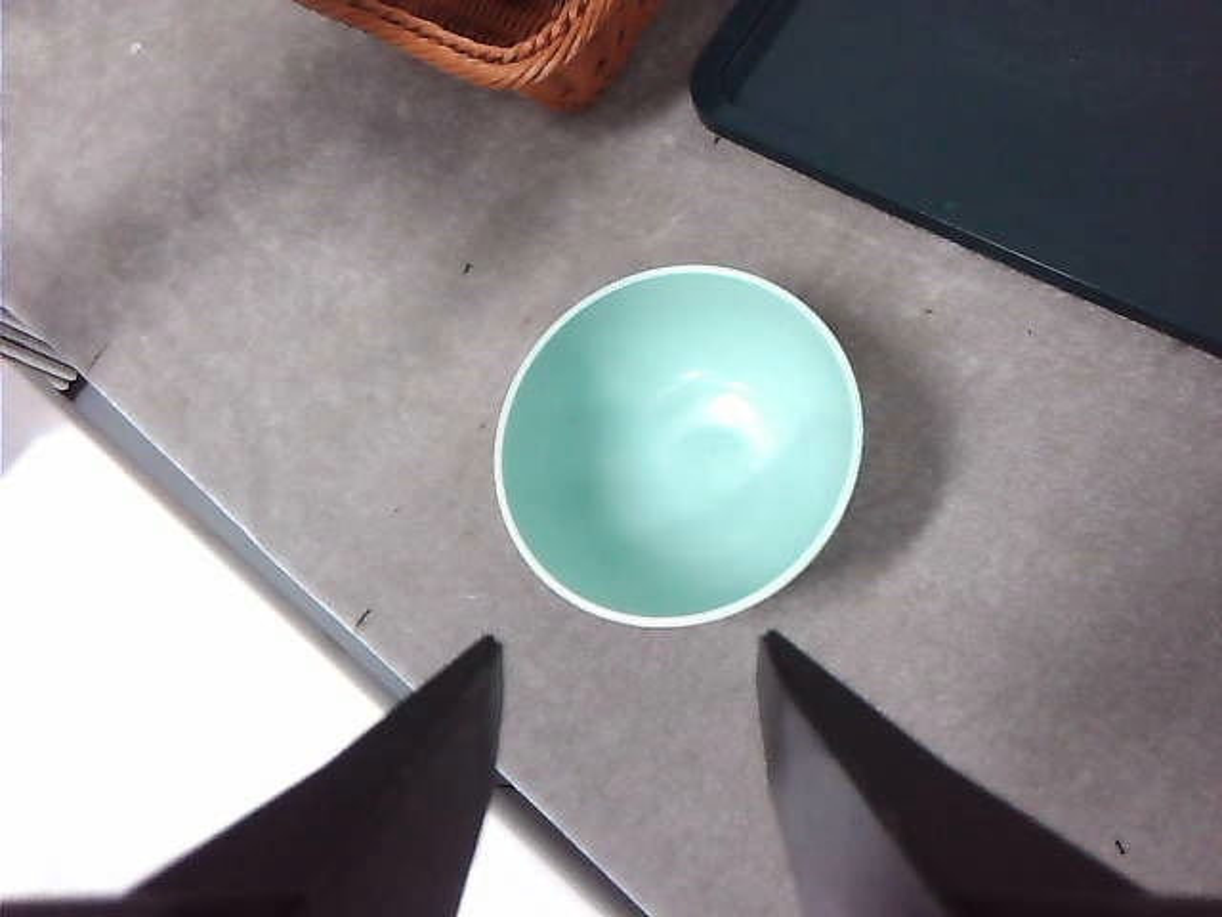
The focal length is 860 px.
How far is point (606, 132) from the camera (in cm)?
38.5
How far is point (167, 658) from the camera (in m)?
0.376
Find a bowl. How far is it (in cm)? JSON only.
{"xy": [678, 446], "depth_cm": 32.9}
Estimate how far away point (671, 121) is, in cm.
37.6
